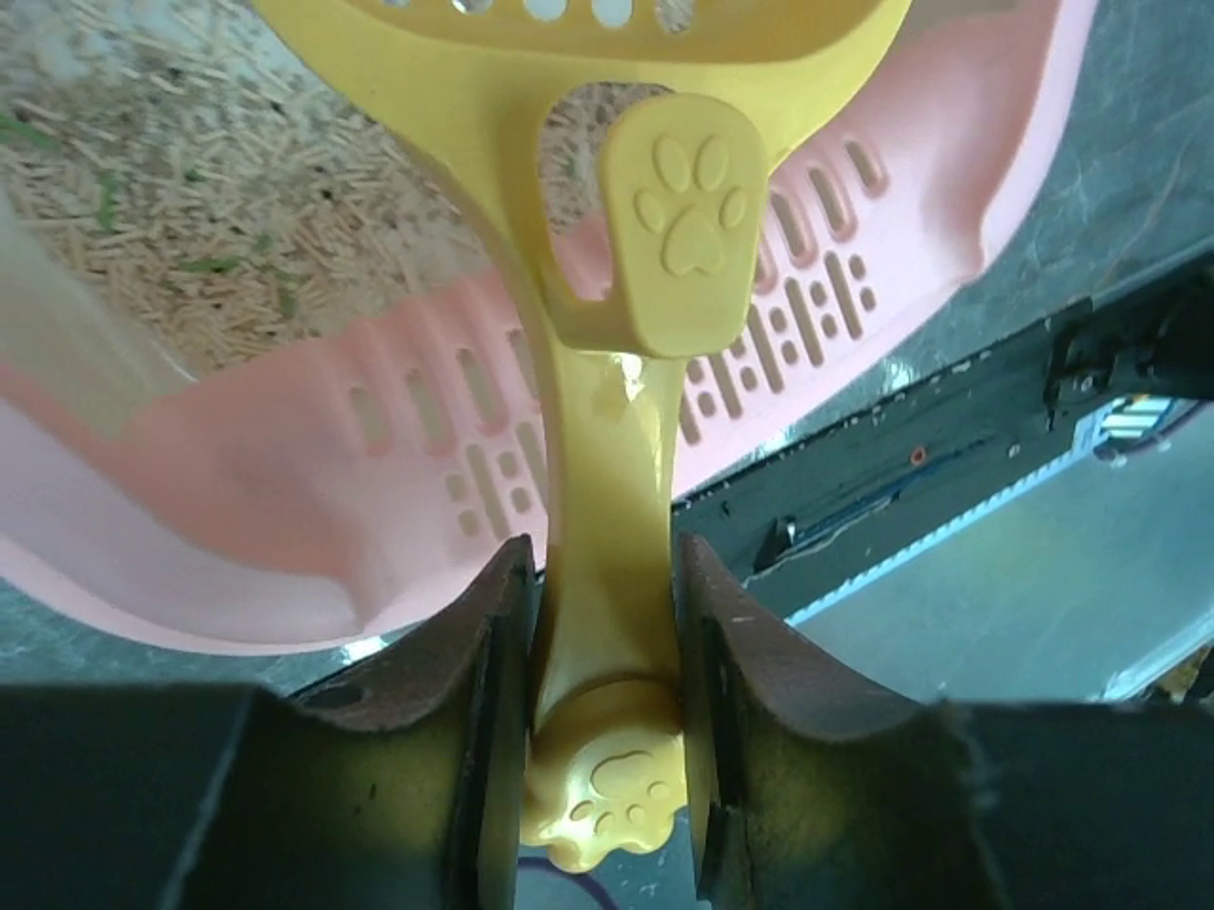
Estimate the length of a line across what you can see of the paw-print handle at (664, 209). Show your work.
Real size ≈ 3.0 cm
Edge pixels: (640, 354), (683, 96)
Size in the image = √((683 − 640)² + (354 − 96)²) = 262 px
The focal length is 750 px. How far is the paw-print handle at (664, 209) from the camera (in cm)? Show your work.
Distance = focal length × real size / size in the image = 750 × 3.0 / 262 = 8.6 cm
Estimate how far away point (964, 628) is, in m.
0.532
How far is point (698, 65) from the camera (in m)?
0.091
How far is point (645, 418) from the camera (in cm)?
10.9
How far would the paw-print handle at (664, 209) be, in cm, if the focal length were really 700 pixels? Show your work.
Distance = focal length × real size / size in the image = 700 × 3.0 / 262 = 8.0 cm
